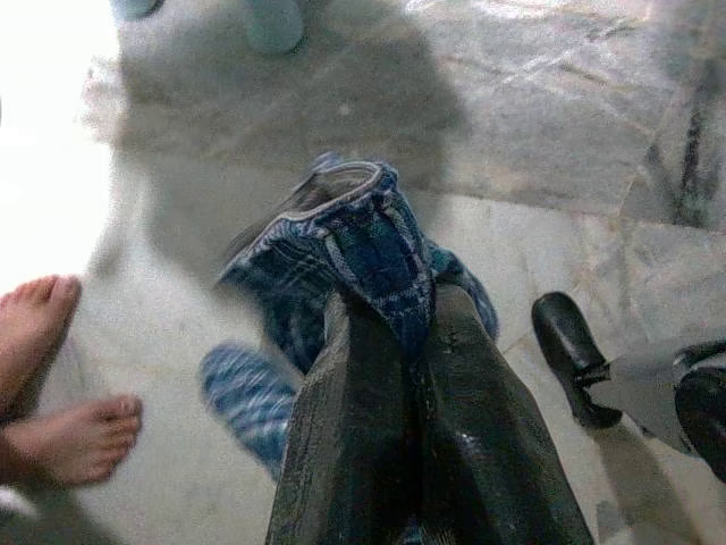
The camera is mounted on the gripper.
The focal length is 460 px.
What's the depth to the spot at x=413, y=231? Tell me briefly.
It's about 71 mm away.

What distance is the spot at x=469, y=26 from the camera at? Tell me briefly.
Approximately 680 mm.

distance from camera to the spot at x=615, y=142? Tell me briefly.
It's 666 mm away.

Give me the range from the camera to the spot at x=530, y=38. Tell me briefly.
That's 679 mm.

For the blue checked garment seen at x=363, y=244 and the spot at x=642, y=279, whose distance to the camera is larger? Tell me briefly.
That would be the spot at x=642, y=279.

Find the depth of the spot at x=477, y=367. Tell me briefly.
I'd say 64 mm.

